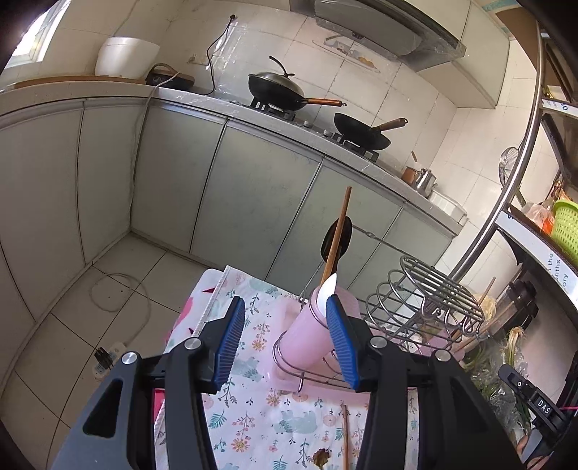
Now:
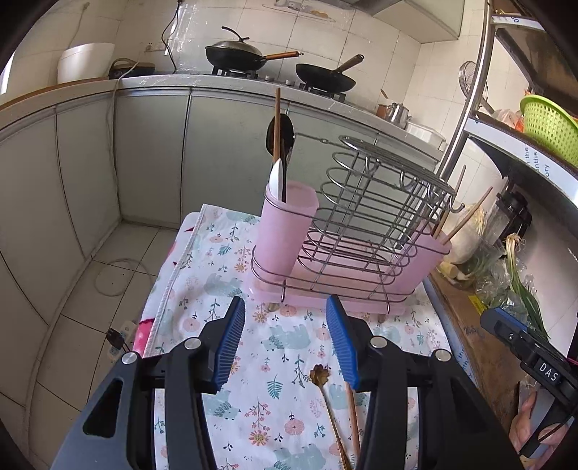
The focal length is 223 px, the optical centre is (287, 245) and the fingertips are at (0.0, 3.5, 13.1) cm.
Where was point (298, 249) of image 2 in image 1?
[326, 353]
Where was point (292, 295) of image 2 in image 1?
[307, 386]
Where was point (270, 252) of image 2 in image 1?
[296, 351]
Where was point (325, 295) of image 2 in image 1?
[338, 387]
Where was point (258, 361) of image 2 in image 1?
[267, 442]
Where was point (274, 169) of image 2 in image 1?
[327, 281]
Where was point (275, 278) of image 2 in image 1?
[295, 371]
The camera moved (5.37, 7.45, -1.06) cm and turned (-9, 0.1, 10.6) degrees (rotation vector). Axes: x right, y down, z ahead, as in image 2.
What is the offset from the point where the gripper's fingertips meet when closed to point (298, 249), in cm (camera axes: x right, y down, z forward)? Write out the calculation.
In image 1: (326, 353)
Lens distortion: too large to triangulate
Estimated depth ≈ 27.2 cm
Right of the camera = (x - centre x) · depth / focal length = (298 - 287) · 27.2 / 223 = 1.3 cm
Down from the camera = (y - centre y) · depth / focal length = (249 - 245) · 27.2 / 223 = 0.5 cm
From the fingertips = (right, down, depth) - fingertips = (1.3, 0.5, 27.2) - (0.0, 3.5, 13.1) = (1.3, -3.0, 14.1) cm
Between the fingers? no
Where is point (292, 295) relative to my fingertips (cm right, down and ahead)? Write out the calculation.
In image 1: (307, 386)
Lens distortion: too large to triangulate
Estimated depth ≈ 29.9 cm
Right of the camera ≈ 0.7 cm
Down from the camera ≈ 6.9 cm
From the fingertips = (right, down, depth) - fingertips = (0.7, 6.9, 29.9) - (0.0, 3.5, 13.1) = (0.7, 3.4, 16.8) cm
Between the fingers? no
